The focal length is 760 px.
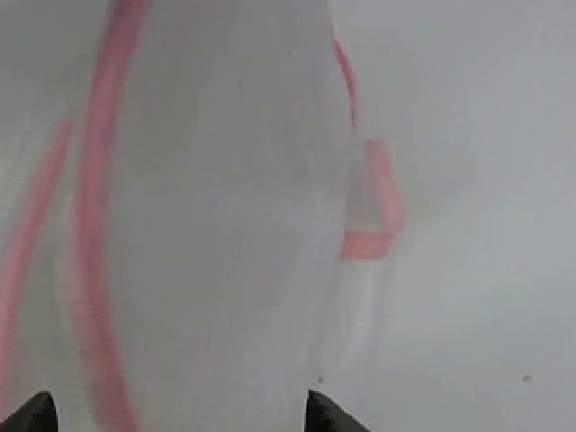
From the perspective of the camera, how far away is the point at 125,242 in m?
0.278

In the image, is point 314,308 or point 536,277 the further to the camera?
point 536,277

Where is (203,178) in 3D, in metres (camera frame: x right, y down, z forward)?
(-0.032, -0.014, 0.290)

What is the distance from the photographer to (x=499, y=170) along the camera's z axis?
0.325 meters

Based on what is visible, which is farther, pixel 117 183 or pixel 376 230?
pixel 376 230

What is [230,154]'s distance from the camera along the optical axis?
295 mm

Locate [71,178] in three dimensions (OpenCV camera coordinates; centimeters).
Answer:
(-8.0, -1.4, 27.7)

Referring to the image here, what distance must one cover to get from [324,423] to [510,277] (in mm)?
204

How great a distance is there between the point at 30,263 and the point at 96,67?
0.078m

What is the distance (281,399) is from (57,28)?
163 millimetres

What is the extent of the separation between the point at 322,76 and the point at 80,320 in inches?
5.24

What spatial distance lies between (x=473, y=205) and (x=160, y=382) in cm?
14.4

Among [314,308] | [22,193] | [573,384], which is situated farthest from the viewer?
[573,384]

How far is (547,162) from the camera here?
332 mm

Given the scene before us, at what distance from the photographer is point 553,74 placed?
0.339 m

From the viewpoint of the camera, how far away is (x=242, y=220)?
0.957 feet

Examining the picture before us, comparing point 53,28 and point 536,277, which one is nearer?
point 53,28

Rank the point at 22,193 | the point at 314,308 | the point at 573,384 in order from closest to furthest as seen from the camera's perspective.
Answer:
the point at 22,193
the point at 314,308
the point at 573,384

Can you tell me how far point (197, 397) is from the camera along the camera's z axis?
27.6cm

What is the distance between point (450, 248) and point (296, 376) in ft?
0.266

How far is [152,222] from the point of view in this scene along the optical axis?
0.282m

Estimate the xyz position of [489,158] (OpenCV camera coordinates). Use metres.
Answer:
(0.080, -0.022, 0.325)

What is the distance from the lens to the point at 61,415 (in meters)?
0.261
